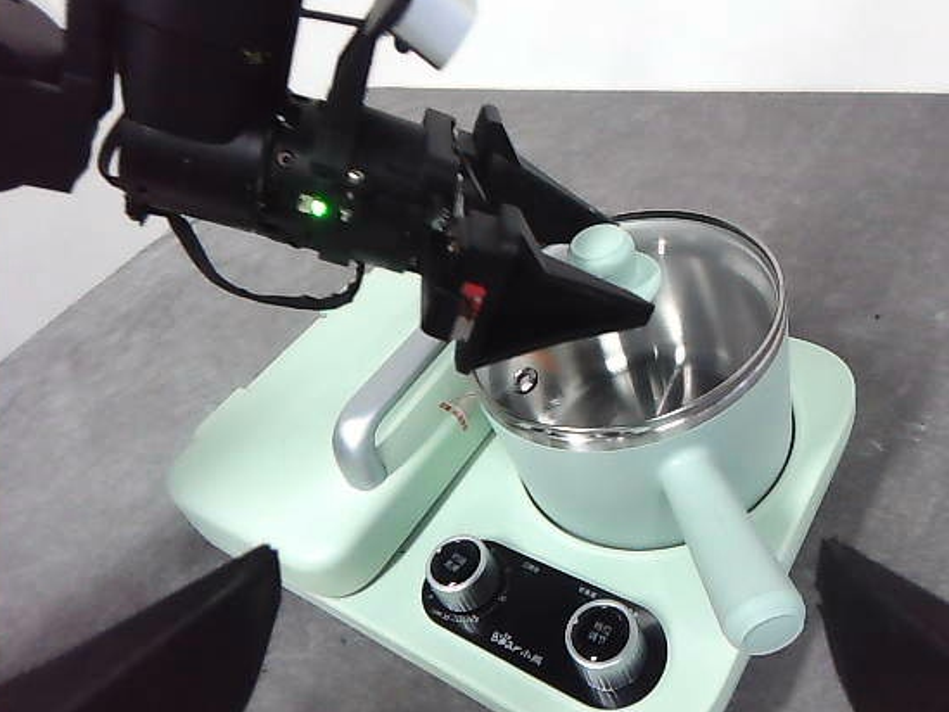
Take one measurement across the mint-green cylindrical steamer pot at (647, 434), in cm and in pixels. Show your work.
True size ≈ 14.1 cm
Opposite edges: (504, 444), (792, 427)
Apparent size = √((792 − 504)² + (444 − 427)²) = 289 px
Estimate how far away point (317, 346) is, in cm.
52.2
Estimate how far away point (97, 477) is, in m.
0.632
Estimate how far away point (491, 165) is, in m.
0.352
